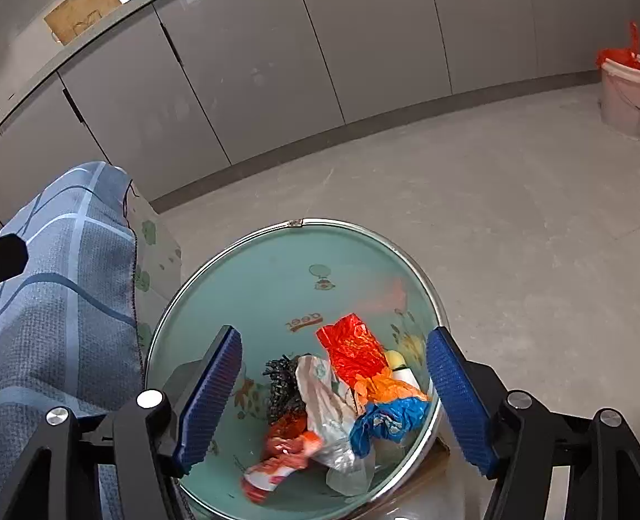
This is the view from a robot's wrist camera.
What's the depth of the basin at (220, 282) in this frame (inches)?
Depth: 11.2 in.
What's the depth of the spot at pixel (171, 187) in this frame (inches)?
Depth: 46.9 in.
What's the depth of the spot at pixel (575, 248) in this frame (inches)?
Depth: 23.7 in.
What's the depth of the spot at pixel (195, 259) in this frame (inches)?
Depth: 39.1 in.
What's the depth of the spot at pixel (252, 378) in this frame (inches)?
Depth: 13.6 in.
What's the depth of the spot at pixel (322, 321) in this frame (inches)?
Depth: 14.1 in.
